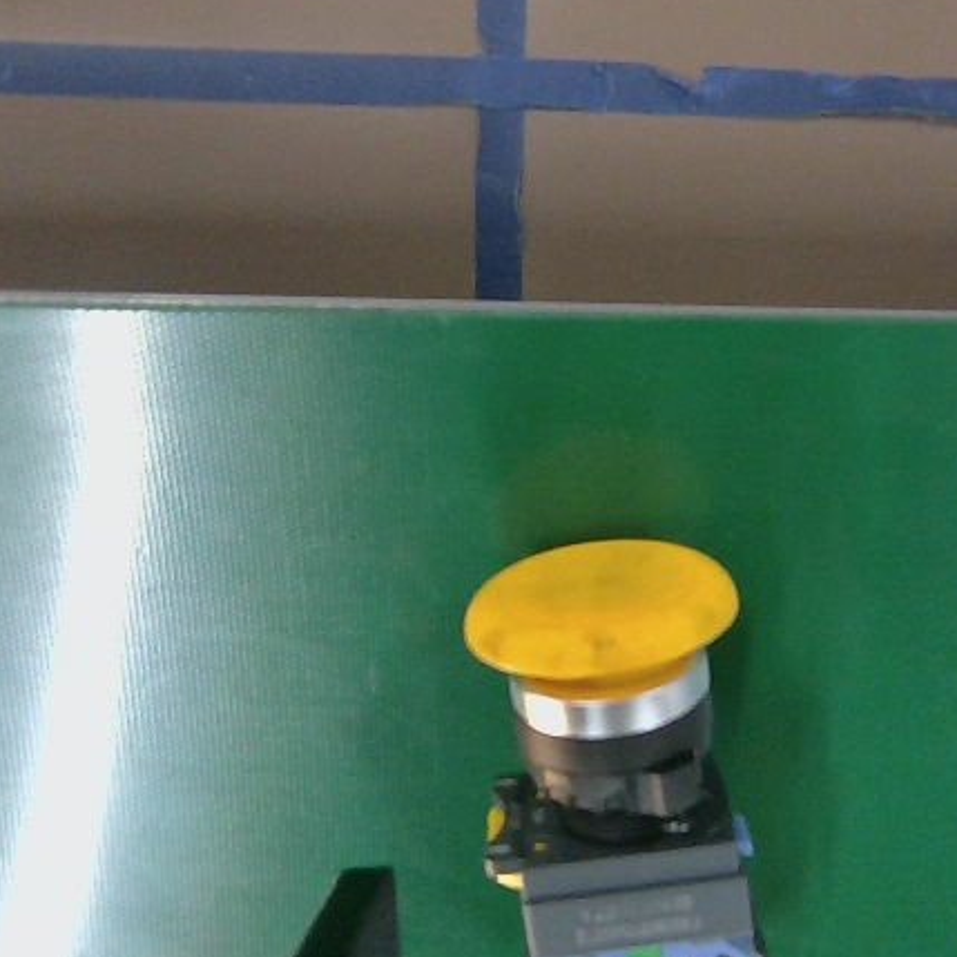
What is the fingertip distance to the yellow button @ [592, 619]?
The yellow button @ [592, 619] is located 0.046 m from the end effector's fingertips.

